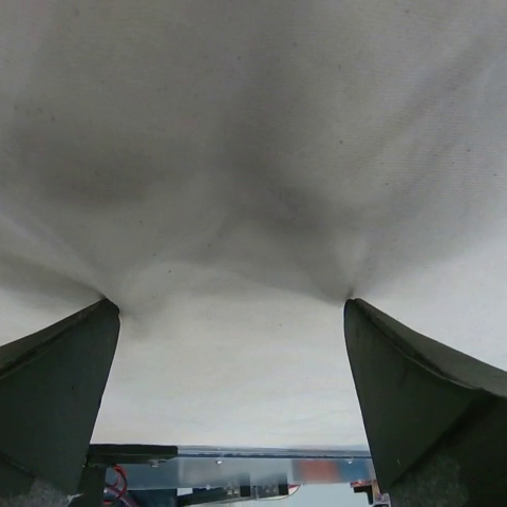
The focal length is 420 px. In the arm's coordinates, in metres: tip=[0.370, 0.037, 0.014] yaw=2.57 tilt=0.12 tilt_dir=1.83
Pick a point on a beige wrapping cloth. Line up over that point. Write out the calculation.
Beige wrapping cloth: pixel (249, 158)
Where the gripper would land: (232, 302)
Error right in the picture: about 0.006 m
Error up in the picture: about 0.070 m
Picture right, in the arm's axes = (cos(yaw), sin(yaw)) = (cos(2.57), sin(2.57)) = (-0.841, 0.541)
Picture up, in the arm's axes = (-sin(yaw), cos(yaw)) = (-0.541, -0.841)
Move = error right * picture right + error up * picture up = 0.006 * (-0.841, 0.541) + 0.070 * (-0.541, -0.841) = (-0.043, -0.056) m
Target = tip + move = (0.370, 0.037) + (-0.043, -0.056) = (0.327, -0.019) m
Length of the move = sqrt((-0.043)^2 + (-0.056)^2) = 0.071 m
Lined up before moving (within 0.02 m)? 0.071 >= 0.02, so no
